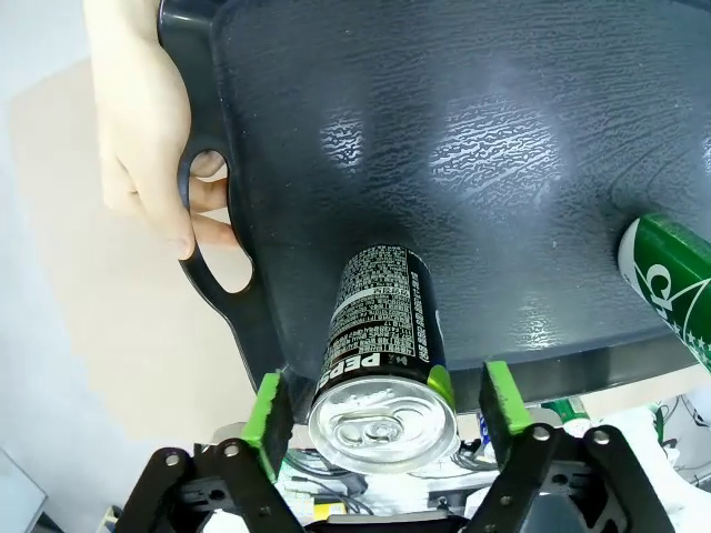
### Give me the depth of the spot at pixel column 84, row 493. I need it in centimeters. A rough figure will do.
244

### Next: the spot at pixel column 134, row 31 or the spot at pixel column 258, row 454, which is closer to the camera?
spot at pixel column 258, row 454

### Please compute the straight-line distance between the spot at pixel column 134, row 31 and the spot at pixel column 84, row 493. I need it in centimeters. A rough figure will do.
369

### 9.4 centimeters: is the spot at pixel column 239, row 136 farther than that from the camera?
yes

